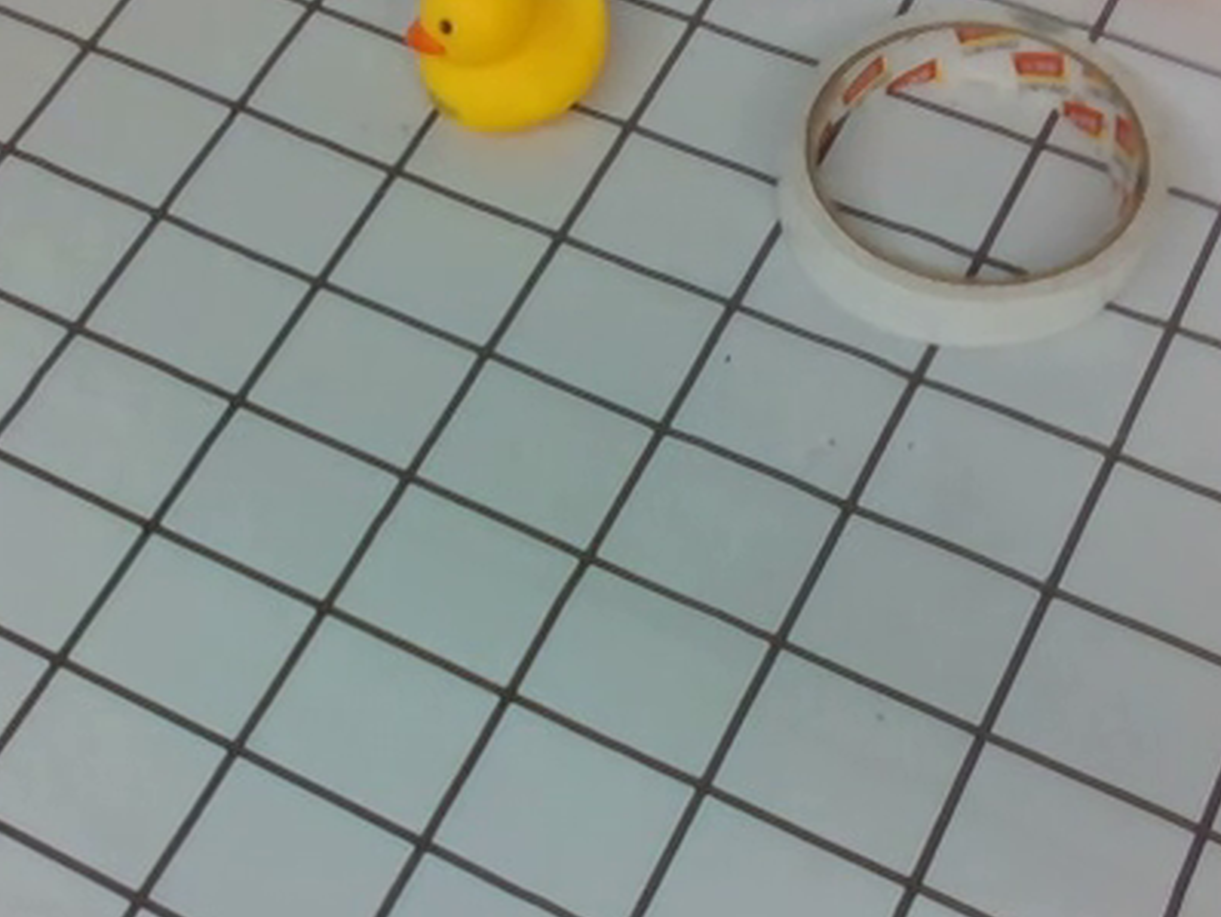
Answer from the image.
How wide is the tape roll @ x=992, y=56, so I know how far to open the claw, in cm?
9.2 cm
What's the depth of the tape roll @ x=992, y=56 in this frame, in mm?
487 mm
